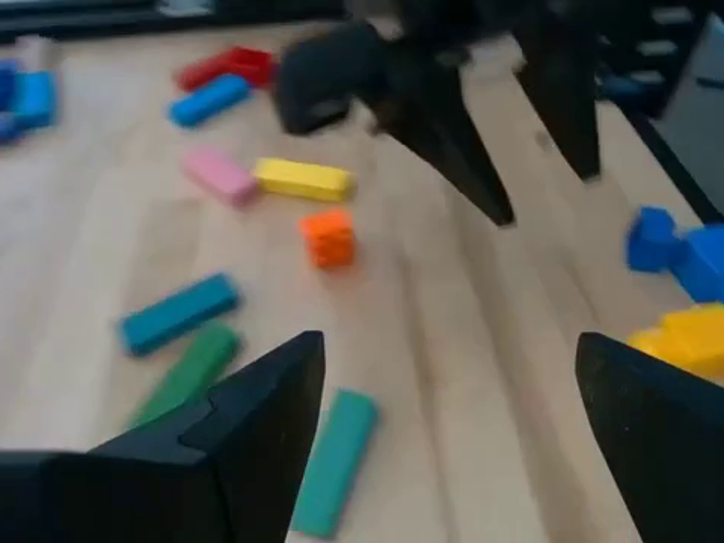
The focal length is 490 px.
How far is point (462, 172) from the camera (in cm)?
21.8
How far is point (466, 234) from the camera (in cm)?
35.8
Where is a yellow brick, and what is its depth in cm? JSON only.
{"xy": [315, 181], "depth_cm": 37.5}
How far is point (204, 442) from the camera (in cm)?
6.1
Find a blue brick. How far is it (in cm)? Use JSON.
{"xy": [208, 299], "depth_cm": 30.9}
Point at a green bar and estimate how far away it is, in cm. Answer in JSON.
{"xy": [352, 415], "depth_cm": 26.2}
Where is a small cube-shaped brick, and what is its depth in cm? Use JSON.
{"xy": [326, 227], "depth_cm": 32.2}
